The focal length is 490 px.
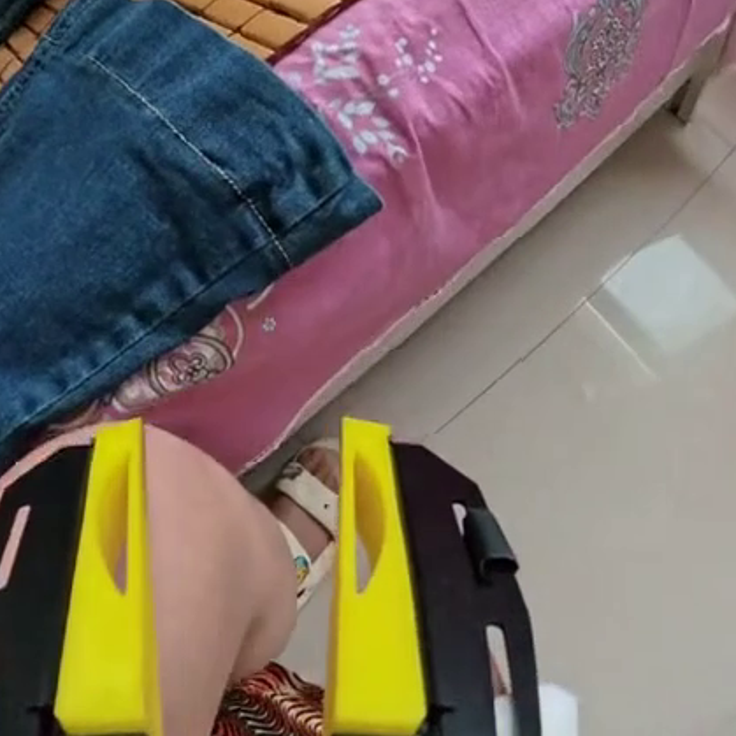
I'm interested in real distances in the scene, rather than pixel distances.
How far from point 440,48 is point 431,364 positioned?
0.47m

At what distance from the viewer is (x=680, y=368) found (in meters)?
0.61

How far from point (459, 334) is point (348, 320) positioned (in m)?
0.40

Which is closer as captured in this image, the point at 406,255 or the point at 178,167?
the point at 178,167

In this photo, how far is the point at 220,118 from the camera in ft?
0.66

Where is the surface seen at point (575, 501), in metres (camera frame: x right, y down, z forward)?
(0.266, 0.158, 0.591)

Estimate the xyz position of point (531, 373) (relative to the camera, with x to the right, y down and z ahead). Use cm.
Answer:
(21.5, 0.4, 64.4)

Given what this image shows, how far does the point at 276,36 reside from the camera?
0.21 metres

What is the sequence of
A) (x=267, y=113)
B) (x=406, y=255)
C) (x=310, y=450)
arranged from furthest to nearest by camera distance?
(x=310, y=450)
(x=406, y=255)
(x=267, y=113)

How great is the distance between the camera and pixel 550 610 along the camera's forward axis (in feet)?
1.83

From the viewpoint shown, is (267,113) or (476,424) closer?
(267,113)

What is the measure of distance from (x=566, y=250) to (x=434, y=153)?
0.51m

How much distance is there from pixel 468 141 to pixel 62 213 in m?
0.21

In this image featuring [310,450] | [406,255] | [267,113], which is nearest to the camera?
[267,113]

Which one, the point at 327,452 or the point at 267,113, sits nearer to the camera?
the point at 267,113

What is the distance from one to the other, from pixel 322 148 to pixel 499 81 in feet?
0.35

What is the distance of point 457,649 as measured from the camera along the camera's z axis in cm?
6.7

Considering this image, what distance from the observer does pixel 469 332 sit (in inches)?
26.37

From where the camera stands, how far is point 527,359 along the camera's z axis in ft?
2.13

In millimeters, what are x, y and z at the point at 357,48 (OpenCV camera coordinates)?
(2, -149, 209)

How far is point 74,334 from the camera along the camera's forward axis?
0.661ft

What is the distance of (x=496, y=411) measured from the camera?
63.7 cm

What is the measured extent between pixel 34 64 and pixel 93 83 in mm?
65
